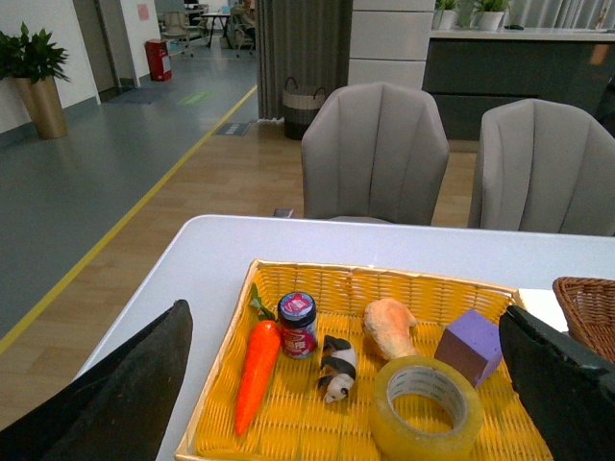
Operator: In photo terms, if a rope tied to the tape is pulled leftwards, does the tape move toward the centre or away from the centre?
Robot: toward the centre
Operator: Which way does the tape travel if it's shoved inward, toward the photo's middle, right or left?
Robot: left
